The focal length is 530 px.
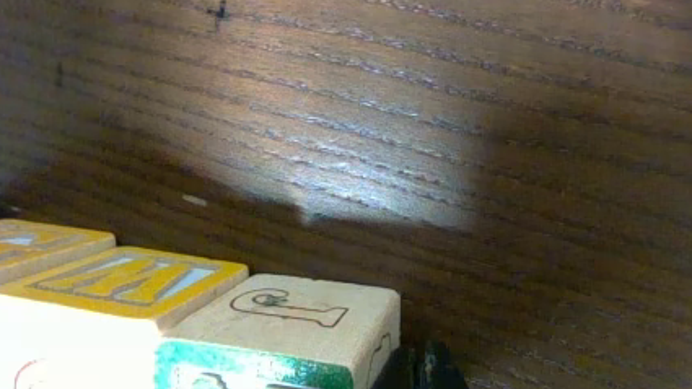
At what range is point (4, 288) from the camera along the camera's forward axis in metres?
0.087

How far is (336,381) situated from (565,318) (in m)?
0.042

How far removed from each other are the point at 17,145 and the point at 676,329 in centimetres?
13.2

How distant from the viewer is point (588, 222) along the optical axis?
0.271 ft

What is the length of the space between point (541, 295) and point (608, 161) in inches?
0.98

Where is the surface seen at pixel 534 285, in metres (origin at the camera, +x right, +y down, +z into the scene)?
(0.032, 0.016, 0.087)

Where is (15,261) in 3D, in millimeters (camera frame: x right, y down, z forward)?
(-54, 11, 94)

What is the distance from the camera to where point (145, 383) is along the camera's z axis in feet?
0.254

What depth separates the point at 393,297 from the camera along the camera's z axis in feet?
0.304

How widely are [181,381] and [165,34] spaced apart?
0.207 ft

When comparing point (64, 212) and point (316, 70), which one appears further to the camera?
point (64, 212)

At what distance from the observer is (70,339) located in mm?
81

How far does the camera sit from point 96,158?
0.113 metres

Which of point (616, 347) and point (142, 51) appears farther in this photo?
point (142, 51)

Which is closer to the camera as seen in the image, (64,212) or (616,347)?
(616,347)

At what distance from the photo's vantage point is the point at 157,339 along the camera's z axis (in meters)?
0.076

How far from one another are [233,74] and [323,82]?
0.057 ft

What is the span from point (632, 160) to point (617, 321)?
2.7cm

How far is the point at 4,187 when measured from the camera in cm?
12.2

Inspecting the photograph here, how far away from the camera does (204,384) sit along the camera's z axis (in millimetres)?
75

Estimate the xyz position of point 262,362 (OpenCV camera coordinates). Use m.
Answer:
(-0.011, 0.023, 0.072)
